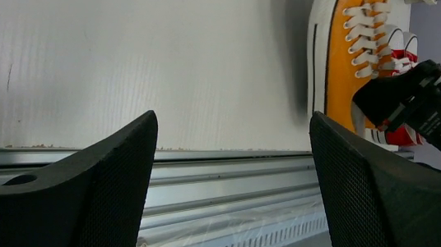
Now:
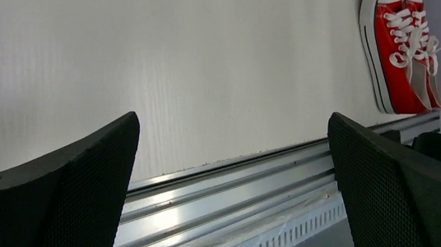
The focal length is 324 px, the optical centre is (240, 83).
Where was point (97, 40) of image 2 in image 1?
[200, 26]
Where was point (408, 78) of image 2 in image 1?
hidden
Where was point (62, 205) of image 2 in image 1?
on the gripper
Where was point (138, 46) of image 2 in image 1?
[224, 38]
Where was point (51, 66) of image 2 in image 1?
[167, 38]
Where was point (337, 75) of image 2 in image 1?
hidden
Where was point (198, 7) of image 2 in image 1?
[267, 19]
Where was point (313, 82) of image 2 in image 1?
hidden
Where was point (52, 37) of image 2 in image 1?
[172, 15]
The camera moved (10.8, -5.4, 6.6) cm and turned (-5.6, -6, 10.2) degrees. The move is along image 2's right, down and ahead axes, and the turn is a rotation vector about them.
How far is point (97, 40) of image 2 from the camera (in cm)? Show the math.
Match in image 1: (200, 26)
Lens distortion: small
With the camera's turn undone = (200, 26) rotated by (5.6, 6, -10.2) degrees = (221, -1)
Shift in x = 221 - 97 = 124 px
Pixels from centre = 221 - 240 = -19 px
Depth = (focal length * move right - pixels from centre * move ahead) / shift = (324 * 10.8 - (-19) * 6.6) / 124 = (3499.2 - (-125.4)) / 124 = 3624.6 / 124 = 29.2 cm
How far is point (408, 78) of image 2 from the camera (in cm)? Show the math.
Match in image 1: hidden, so can't triangulate
Estimated depth: about 55.1 cm
